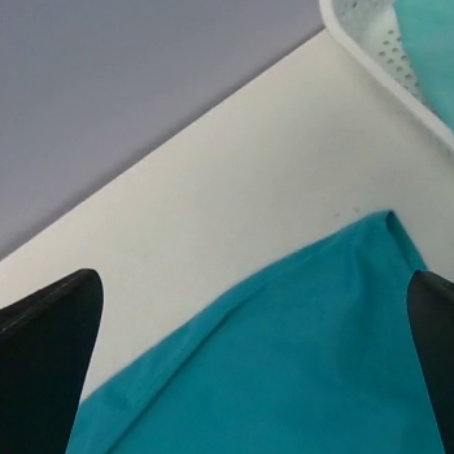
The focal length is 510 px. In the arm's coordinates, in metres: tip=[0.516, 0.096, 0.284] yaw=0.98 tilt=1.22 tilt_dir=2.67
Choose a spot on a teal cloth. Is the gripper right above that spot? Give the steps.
Teal cloth: at (280, 409)
Where the gripper would land: (354, 344)
Offset right in the picture ≈ -0.059 m
Offset up in the picture ≈ -0.048 m
Picture right, in the arm's axes = (cos(yaw), sin(yaw)) = (cos(0.98), sin(0.98)) = (0.557, 0.830)
Picture up, in the arm's axes = (-sin(yaw), cos(yaw)) = (-0.830, 0.557)
Move = offset right × picture right + offset up × picture up = -0.059 × (0.557, 0.830) + (-0.048) × (-0.830, 0.557) = (0.007, -0.076) m
New position = tip + move = (0.516, 0.096) + (0.007, -0.076) = (0.523, 0.020) m
Distance to move = √(0.007² + (-0.076)²) = 0.076 m
Lined up (within 0.02 m)? 0.076 ≥ 0.02, so no
